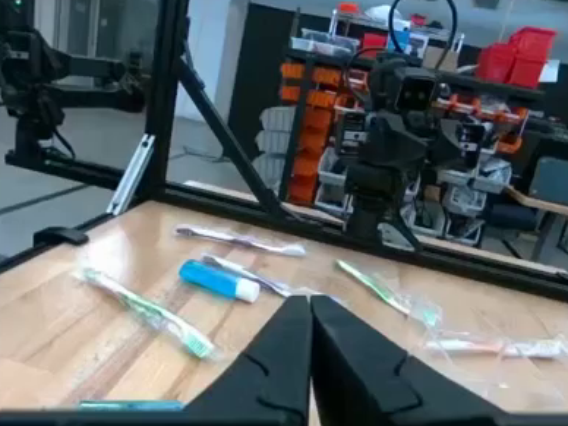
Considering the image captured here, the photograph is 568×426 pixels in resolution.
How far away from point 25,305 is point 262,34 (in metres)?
4.01

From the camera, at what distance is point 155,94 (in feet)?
2.46

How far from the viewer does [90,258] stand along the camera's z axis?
537 mm

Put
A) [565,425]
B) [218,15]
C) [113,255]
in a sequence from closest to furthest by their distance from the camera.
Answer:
[565,425]
[113,255]
[218,15]

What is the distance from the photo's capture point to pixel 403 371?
0.07 metres

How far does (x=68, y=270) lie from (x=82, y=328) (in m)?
0.12

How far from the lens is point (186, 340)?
40.7 cm

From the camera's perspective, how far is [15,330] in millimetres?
379

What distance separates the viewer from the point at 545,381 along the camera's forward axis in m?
0.48

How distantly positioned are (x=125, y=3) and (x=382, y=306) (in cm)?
474.7

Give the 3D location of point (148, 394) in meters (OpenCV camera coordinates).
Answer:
(-0.101, 0.135, 0.342)

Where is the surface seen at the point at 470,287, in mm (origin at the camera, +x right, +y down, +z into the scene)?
(272, 110, 701)

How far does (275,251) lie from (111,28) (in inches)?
180.99

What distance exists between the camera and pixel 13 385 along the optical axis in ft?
1.05

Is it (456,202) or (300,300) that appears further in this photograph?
(456,202)

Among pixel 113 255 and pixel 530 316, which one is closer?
pixel 113 255

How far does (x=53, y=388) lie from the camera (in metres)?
0.33

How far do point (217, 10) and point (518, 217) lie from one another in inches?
156.02

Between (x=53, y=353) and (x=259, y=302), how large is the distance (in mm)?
225

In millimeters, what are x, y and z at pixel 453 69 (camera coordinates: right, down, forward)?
(758, -644, 2191)

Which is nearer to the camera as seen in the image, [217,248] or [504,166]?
[217,248]

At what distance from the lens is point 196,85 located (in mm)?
742

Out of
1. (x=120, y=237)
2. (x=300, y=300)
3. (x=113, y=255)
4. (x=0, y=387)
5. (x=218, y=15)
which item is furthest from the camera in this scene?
(x=218, y=15)
